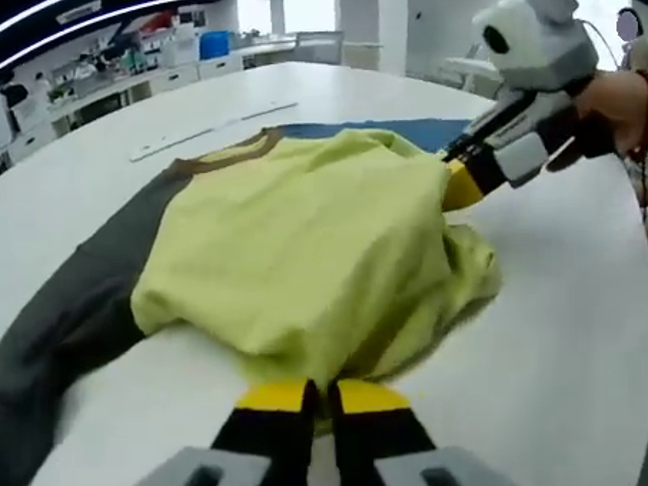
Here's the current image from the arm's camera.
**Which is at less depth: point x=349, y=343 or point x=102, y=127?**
point x=349, y=343

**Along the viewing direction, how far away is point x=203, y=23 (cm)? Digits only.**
393.8

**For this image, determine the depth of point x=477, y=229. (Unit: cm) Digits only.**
21.2

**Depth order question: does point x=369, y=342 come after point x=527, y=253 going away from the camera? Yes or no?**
No.

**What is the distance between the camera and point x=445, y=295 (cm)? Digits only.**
14.8

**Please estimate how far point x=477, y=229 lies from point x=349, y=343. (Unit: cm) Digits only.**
15.2

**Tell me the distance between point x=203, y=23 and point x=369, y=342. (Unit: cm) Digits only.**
584.3

